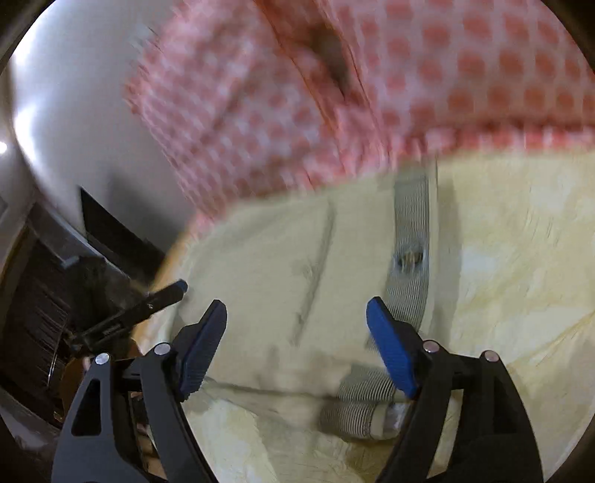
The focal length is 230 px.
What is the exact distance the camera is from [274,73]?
255 mm

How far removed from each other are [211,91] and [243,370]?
1.259 ft

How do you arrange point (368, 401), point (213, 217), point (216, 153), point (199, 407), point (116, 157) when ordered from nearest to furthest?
1. point (368, 401)
2. point (199, 407)
3. point (216, 153)
4. point (213, 217)
5. point (116, 157)

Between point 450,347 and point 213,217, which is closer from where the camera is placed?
point 450,347

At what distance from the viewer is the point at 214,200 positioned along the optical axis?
449 millimetres

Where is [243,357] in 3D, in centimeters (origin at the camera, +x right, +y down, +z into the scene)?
(-4.1, 8.9, 15.9)

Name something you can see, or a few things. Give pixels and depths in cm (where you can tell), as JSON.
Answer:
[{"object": "white wall", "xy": [74, 130]}, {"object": "grey striped inner waistband", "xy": [411, 242], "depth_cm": 13.4}, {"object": "pants", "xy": [283, 268], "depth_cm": 20.3}]

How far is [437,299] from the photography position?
11.7 centimetres

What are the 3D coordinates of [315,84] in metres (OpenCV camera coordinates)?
(0.025, -0.222, 0.265)

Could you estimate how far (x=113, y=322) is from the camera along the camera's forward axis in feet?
0.505

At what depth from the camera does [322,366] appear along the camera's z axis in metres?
0.119

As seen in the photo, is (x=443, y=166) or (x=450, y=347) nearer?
(x=450, y=347)

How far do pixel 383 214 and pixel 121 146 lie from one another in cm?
90.5

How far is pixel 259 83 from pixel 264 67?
0.087 feet

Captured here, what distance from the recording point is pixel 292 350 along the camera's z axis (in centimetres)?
14.0

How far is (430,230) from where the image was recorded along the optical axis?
0.128 m

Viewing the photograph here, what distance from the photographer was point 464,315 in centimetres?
10.1

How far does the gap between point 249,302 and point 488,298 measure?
0.616 ft
